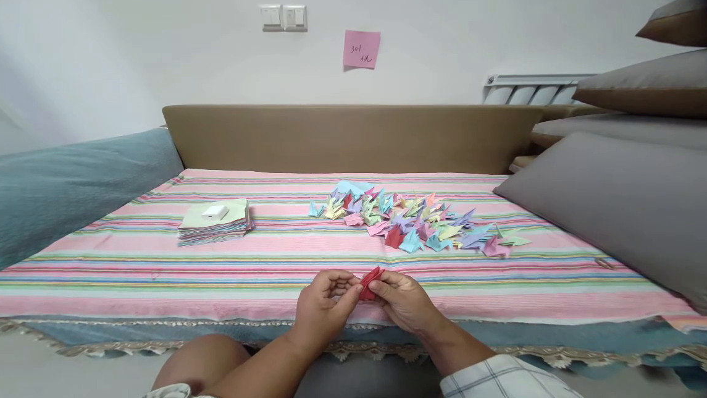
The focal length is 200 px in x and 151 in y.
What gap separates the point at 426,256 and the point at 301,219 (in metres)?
0.331

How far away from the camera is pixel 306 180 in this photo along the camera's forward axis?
788 mm

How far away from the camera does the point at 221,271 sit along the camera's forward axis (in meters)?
0.361

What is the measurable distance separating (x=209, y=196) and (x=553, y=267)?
93.0 cm

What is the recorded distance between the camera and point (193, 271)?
14.02 inches

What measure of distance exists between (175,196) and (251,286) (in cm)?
56.8

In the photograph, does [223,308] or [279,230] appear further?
[279,230]

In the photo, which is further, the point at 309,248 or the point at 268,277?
the point at 309,248

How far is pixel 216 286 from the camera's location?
0.334m

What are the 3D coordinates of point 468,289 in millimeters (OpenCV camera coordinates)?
(199, 213, 377)

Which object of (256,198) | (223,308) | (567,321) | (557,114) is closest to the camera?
(223,308)

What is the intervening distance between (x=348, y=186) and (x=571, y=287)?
0.584 metres

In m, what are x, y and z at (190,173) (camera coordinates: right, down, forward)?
(-0.726, -0.147, 0.796)

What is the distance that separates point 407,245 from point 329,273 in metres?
0.253

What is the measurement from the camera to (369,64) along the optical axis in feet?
2.736

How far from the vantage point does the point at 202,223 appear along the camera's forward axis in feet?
1.343

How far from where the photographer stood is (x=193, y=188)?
2.225ft

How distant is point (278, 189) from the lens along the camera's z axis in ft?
2.300

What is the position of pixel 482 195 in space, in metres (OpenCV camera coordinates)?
(0.447, -0.017, 0.755)

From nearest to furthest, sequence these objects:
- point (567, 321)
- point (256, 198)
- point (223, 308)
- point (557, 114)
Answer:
point (223, 308) < point (567, 321) < point (256, 198) < point (557, 114)

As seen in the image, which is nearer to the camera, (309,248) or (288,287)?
(288,287)

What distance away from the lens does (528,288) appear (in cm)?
39.7

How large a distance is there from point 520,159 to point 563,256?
23.56 inches
